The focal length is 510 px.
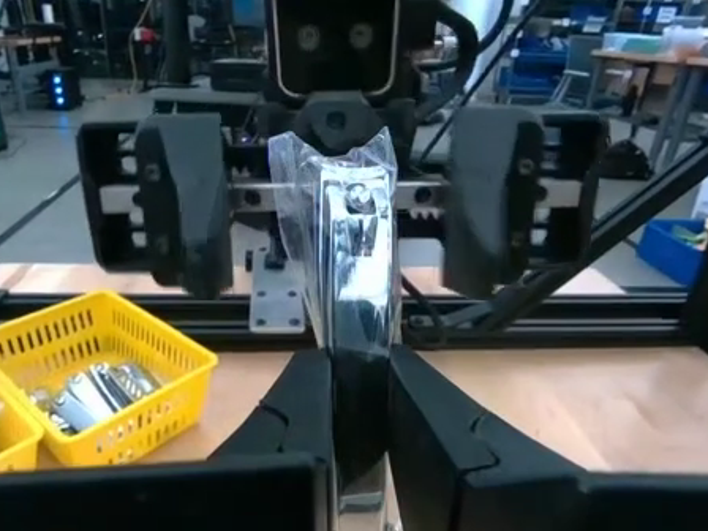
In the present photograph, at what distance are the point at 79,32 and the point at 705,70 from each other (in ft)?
17.511

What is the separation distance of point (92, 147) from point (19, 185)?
3.975 m

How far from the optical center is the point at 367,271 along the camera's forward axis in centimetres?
10.0

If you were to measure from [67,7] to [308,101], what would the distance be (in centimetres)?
574.1

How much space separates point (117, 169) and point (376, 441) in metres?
0.137

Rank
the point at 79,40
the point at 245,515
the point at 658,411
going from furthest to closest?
the point at 79,40
the point at 658,411
the point at 245,515

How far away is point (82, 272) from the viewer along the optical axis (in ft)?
1.814

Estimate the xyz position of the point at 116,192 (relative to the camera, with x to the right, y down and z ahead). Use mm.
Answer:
(-84, -26, 174)

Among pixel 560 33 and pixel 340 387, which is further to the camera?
pixel 560 33

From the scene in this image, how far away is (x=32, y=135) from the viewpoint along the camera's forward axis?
4632mm

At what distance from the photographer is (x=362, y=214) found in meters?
0.102

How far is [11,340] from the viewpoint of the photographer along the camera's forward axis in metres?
0.363

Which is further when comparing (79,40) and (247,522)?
(79,40)

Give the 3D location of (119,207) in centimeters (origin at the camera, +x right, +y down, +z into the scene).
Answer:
(-8.4, -2.1, 17.6)

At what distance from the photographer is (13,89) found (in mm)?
4717

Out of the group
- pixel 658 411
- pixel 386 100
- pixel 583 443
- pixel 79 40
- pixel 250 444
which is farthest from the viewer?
pixel 79 40

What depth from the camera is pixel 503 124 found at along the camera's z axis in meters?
0.154

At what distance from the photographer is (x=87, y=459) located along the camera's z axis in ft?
0.935

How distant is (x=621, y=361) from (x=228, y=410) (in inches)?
14.18

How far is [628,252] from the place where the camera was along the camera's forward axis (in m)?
3.033

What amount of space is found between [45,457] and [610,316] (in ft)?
1.695

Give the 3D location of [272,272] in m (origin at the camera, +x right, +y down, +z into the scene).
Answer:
(-0.087, 0.008, 0.536)

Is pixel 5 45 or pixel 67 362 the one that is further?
pixel 5 45
